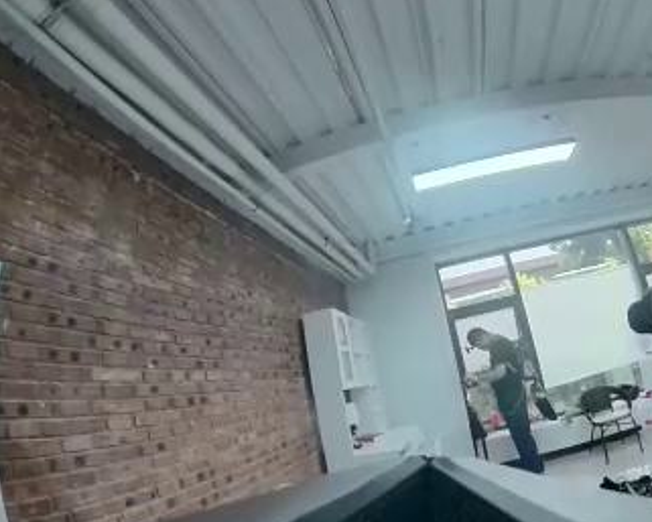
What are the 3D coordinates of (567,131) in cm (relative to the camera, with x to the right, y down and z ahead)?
(183.9, -114.3, 190.7)

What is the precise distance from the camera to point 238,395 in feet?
5.474

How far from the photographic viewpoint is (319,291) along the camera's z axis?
312.3 cm

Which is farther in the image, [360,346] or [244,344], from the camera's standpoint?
[360,346]

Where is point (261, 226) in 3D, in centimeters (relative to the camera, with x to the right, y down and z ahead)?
(-49.7, -26.5, 243.7)

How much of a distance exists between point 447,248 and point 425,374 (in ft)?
5.030

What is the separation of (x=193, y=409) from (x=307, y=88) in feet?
5.894

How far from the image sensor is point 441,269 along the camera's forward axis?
142.48 inches

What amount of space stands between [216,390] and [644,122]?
3.731 metres

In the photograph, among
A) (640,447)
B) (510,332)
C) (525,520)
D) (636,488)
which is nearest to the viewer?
(525,520)

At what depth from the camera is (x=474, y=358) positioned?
311.4cm

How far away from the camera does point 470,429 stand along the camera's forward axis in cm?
269.3

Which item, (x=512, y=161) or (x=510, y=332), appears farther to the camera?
(x=510, y=332)

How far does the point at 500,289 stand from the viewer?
3.255m

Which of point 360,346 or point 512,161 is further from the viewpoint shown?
point 360,346

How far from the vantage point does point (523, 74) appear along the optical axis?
1.551 metres

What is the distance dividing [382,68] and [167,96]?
3.610 feet

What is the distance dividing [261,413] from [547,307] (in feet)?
10.568

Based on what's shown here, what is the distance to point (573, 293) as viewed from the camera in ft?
9.269

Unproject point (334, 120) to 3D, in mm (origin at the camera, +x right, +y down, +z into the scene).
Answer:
(23, -922, 2005)

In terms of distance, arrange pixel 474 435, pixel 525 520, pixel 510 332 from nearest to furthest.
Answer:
1. pixel 525 520
2. pixel 474 435
3. pixel 510 332

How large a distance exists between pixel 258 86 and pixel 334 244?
152.0 cm

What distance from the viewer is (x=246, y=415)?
1655mm
